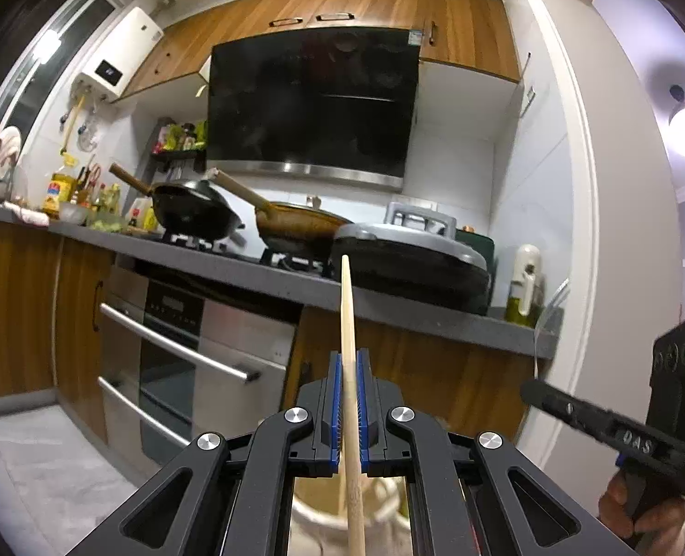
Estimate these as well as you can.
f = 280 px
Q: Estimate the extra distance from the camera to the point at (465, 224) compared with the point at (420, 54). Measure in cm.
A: 30 cm
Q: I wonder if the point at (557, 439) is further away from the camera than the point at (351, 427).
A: yes
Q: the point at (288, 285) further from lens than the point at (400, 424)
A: yes
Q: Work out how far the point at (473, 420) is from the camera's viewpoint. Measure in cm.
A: 39 cm
